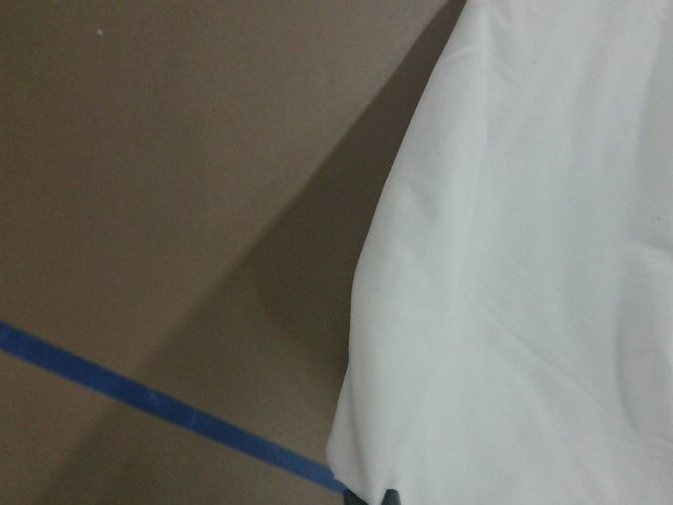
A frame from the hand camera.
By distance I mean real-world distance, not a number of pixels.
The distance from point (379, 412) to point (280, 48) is 169 millimetres.
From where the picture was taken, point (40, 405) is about 199 millimetres away.
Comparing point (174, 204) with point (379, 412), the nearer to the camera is point (379, 412).
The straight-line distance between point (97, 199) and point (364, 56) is 143 millimetres.
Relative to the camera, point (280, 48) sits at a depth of 231 millimetres.
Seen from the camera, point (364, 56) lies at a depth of 246 millimetres.
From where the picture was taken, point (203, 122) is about 220 millimetres away.
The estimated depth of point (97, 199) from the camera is 206 millimetres.
